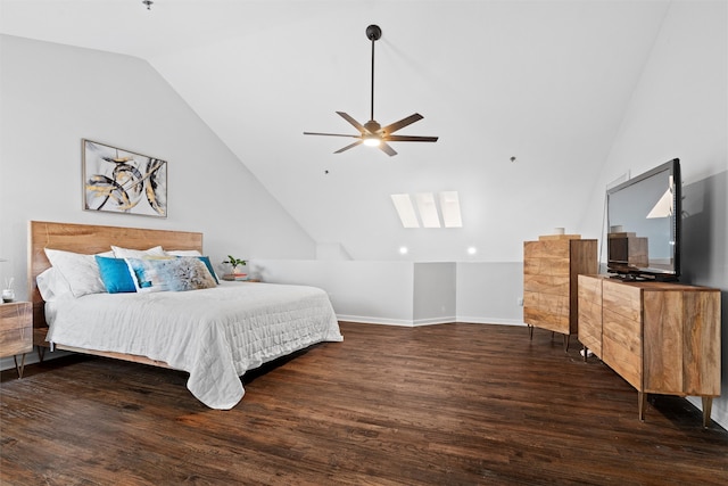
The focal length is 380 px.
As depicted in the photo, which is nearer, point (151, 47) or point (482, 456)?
point (482, 456)

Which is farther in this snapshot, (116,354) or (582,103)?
(582,103)

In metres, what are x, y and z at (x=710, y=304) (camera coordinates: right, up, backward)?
(1.91, -0.34, -2.10)

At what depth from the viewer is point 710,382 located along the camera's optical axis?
2096 mm

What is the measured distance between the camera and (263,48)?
3977 millimetres

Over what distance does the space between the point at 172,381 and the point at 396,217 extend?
4214 millimetres

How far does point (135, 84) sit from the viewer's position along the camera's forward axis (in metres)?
4.20

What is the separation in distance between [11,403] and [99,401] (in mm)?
526

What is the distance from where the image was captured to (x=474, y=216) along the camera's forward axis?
576 cm

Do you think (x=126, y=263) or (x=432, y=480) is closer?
(x=432, y=480)

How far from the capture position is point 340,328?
4809 millimetres

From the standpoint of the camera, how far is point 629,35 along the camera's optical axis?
3266 millimetres

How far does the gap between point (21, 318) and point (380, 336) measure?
321cm

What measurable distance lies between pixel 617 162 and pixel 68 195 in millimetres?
5526

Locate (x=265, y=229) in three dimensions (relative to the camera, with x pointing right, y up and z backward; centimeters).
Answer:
(-162, 22, -626)

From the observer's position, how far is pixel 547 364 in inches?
130

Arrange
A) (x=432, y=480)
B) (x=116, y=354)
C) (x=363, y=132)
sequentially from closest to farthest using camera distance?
1. (x=432, y=480)
2. (x=116, y=354)
3. (x=363, y=132)

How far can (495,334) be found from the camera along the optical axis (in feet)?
14.8

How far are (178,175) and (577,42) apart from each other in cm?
452

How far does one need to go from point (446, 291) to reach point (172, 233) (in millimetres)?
3583

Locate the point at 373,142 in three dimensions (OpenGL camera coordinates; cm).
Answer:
(9, 93, -355)

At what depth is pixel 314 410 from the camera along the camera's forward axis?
2.36m

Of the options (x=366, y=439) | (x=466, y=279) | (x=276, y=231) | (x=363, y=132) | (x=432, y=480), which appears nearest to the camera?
(x=432, y=480)
